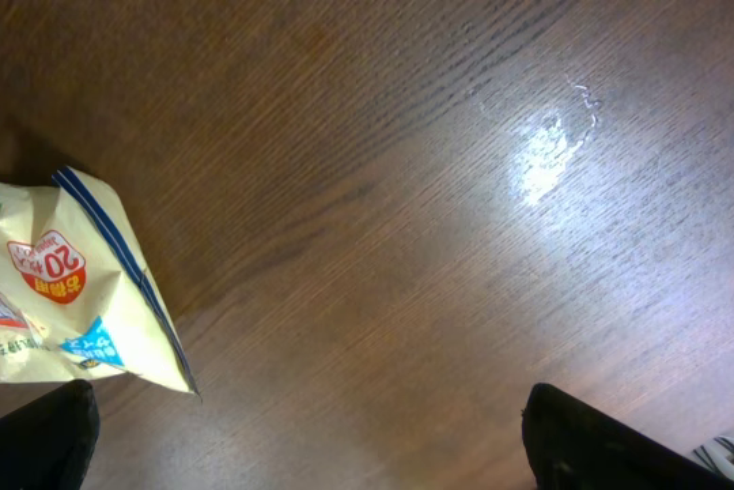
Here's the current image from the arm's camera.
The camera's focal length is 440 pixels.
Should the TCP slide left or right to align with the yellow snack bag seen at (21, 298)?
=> left
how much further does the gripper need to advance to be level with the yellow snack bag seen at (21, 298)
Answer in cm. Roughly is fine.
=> about 9cm
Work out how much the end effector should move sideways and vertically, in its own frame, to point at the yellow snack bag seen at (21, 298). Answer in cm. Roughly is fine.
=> left by 13cm, then down by 3cm
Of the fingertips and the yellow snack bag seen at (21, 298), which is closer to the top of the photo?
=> the yellow snack bag seen at (21, 298)
